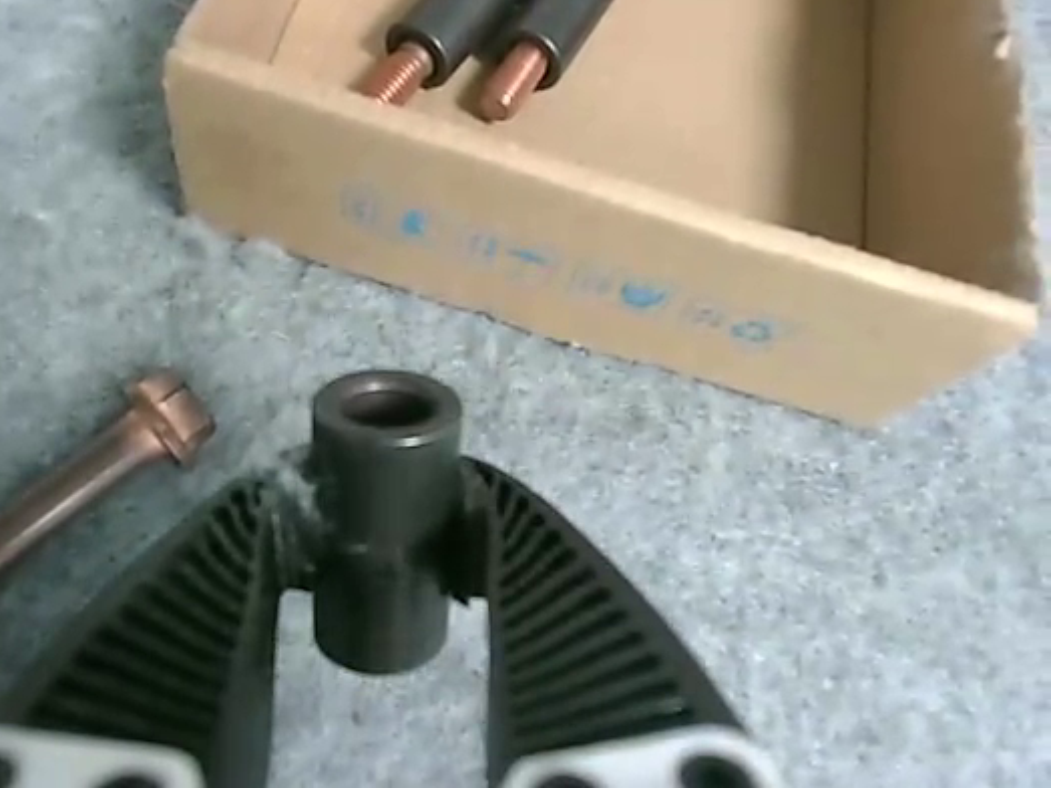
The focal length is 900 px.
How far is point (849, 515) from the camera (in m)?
0.185
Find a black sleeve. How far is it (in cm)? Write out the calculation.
Pixel: (384, 497)
Edges: (325, 525), (461, 517)
Size in the image = √((461 − 325)² + (525 − 517)²) = 136 px
True size ≈ 1.7 cm
Depth = focal length × true size ÷ size in the image = 900 × 1.7 ÷ 136 = 11.2 cm
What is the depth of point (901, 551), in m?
0.183
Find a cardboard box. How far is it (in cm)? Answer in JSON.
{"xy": [569, 284], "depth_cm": 17.2}
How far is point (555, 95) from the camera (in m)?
0.223
